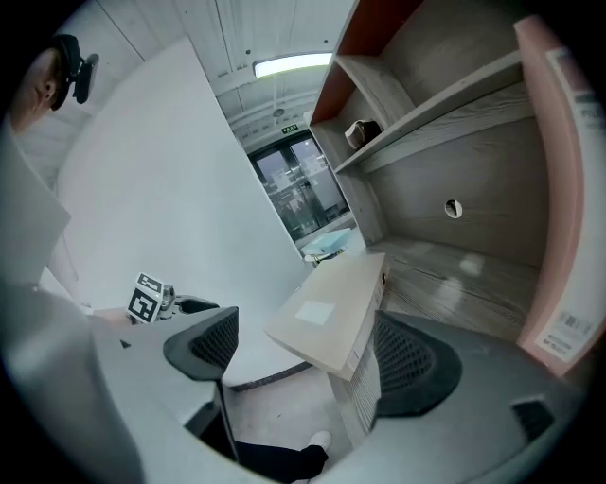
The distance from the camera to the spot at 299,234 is 358.4 centimeters.
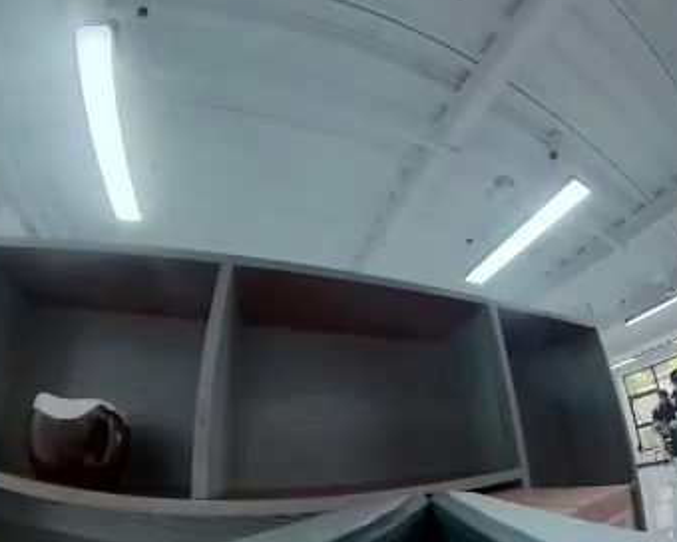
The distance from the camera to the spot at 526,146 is 185.0 centimeters.
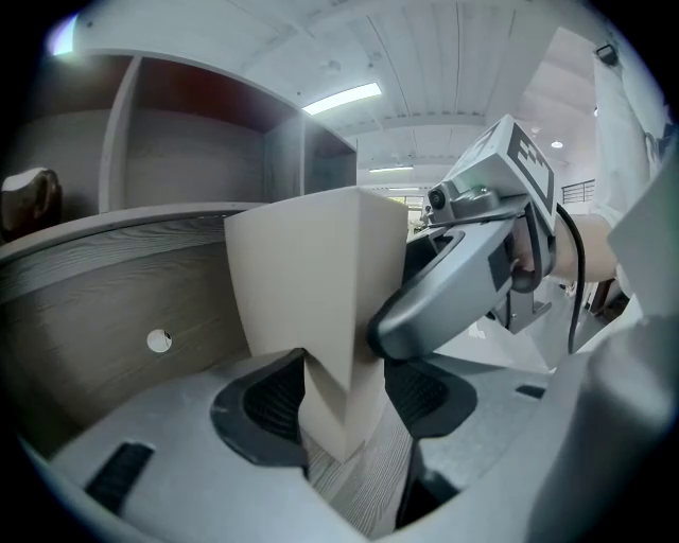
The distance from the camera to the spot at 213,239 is 27.3 centimeters.
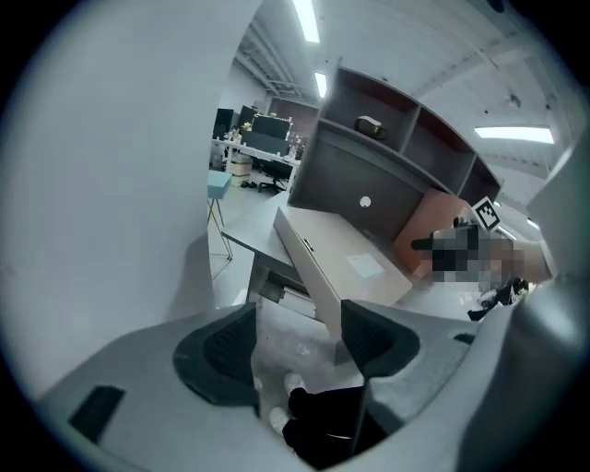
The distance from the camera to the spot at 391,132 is 44.0 centimeters.
